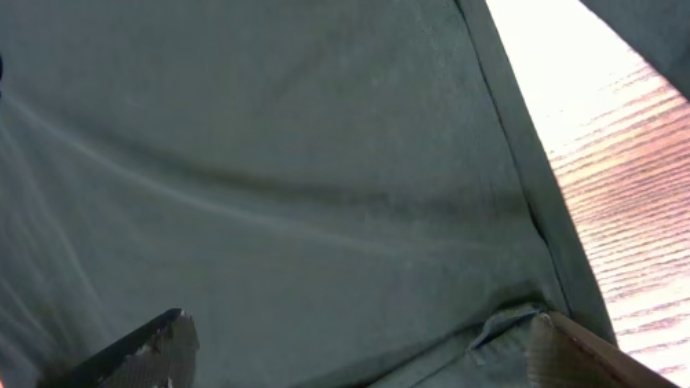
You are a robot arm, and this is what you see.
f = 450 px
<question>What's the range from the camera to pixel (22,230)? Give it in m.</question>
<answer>0.426 metres</answer>
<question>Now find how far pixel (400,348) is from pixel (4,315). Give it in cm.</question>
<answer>44.4 centimetres</answer>
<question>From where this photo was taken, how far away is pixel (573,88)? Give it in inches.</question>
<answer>7.5 inches</answer>
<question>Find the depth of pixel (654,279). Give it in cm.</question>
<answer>19.3 centimetres</answer>
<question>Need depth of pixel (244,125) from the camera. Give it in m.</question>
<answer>0.277 metres</answer>
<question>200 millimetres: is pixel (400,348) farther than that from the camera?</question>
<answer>yes</answer>
